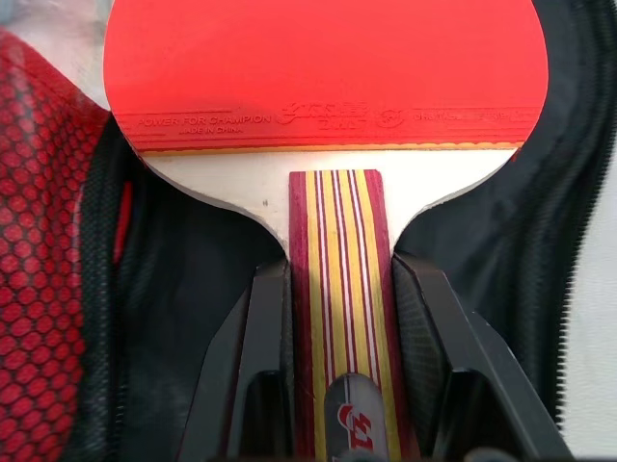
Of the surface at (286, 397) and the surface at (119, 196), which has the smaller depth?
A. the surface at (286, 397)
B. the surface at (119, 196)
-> A. the surface at (286, 397)
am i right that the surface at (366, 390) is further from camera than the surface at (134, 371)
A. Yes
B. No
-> B. No
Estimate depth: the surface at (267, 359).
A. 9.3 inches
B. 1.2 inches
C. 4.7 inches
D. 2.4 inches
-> D. 2.4 inches
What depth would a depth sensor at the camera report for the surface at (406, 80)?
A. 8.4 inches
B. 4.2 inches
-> B. 4.2 inches
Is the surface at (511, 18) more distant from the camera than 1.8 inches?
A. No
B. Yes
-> B. Yes
